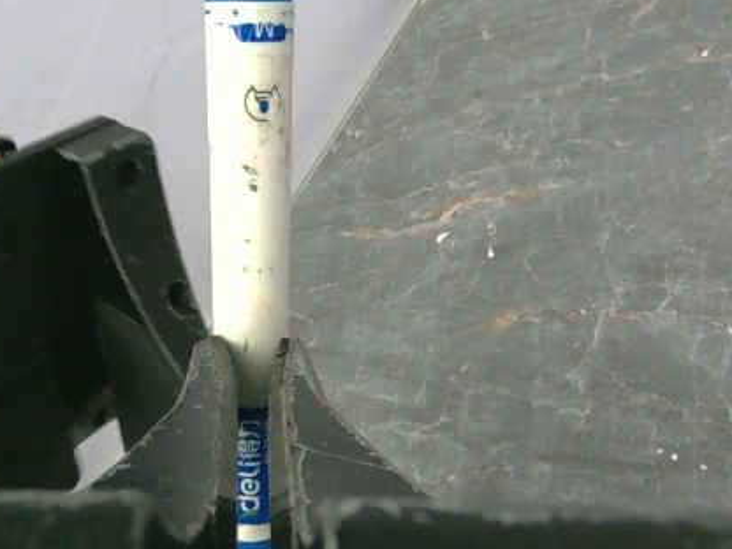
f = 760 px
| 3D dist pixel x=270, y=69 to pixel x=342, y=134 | 23.5in |
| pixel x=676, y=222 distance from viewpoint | 18.3in |
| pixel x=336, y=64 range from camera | 31.7in |
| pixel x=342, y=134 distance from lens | 28.2in |
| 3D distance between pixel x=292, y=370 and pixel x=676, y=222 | 15.5in |
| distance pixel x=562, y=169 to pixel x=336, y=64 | 13.8in |
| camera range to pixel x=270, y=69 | 5.0in |
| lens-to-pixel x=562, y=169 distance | 21.1in |
